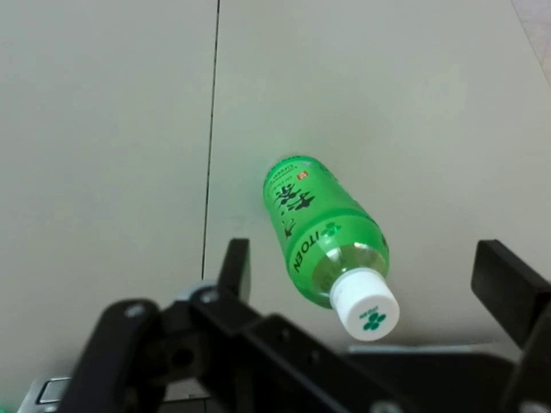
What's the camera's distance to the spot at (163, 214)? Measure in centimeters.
The depth is 40.3 centimeters.
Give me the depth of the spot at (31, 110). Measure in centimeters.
Close to 35.4 centimeters.
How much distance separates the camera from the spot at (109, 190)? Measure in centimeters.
38.7 centimeters or so.
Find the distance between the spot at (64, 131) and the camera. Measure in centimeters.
Maybe 36.4 centimeters.
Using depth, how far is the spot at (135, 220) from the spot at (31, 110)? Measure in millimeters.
Approximately 125 millimeters.
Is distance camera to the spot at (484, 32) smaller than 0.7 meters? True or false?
True
